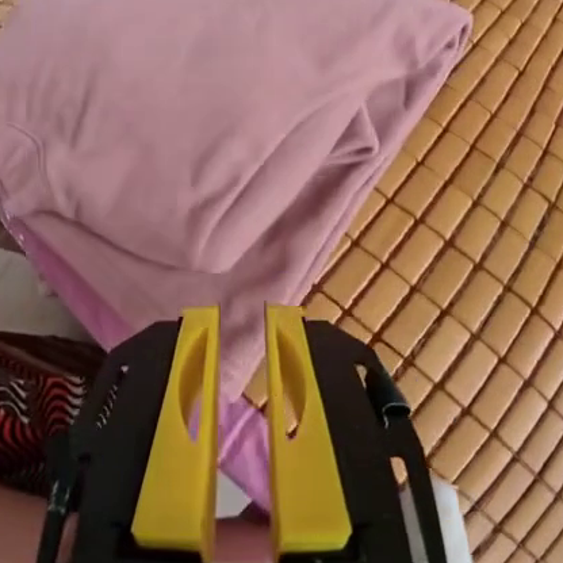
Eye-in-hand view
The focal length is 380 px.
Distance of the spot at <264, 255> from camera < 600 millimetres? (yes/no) Yes.
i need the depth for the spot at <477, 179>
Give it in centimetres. 29.0 centimetres.
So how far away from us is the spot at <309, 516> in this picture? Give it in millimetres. 59 millimetres.
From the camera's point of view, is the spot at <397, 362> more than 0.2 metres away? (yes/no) Yes.
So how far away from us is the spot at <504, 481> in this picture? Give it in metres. 0.230 metres.
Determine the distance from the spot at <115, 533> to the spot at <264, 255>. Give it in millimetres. 238 millimetres.
